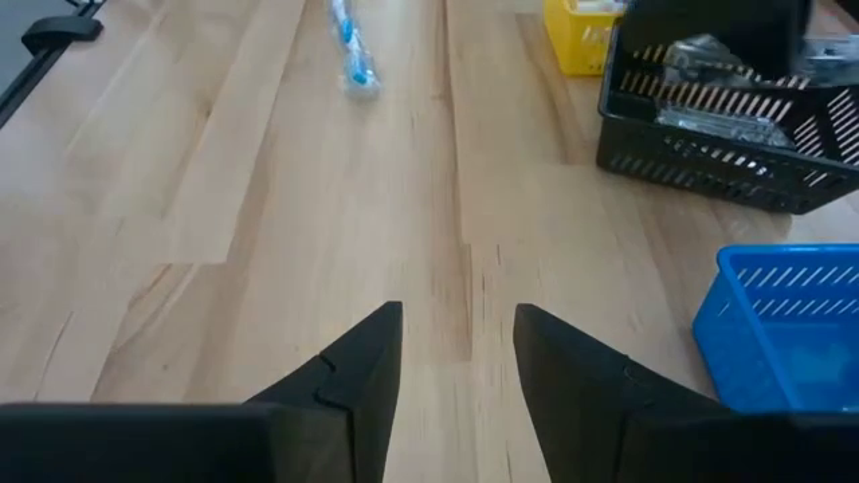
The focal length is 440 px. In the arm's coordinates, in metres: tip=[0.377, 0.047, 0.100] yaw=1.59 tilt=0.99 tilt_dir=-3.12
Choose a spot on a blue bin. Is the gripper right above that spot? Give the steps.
Blue bin: at (776, 321)
Going straight down, the gripper lands at: (450, 430)
Gap right in the picture ≈ 0.173 m
Gap up in the picture ≈ 0.053 m
Picture right, in the arm's axes = (cos(yaw), sin(yaw)) = (cos(1.59), sin(1.59)) = (-0.019, 1.000)
Picture up, in the arm's axes = (-sin(yaw), cos(yaw)) = (-1.000, -0.019)
Move = gap right × picture right + gap up × picture up = 0.173 × (-0.019, 1.000) + 0.053 × (-1.000, -0.019) = (-0.056, 0.172) m
New position = tip + move = (0.377, 0.047) + (-0.056, 0.172) = (0.321, 0.219) m
Length of the move = √((-0.056)² + 0.172²) = 0.181 m
Lined up (within 0.02 m)? 0.181 ≥ 0.02, so no
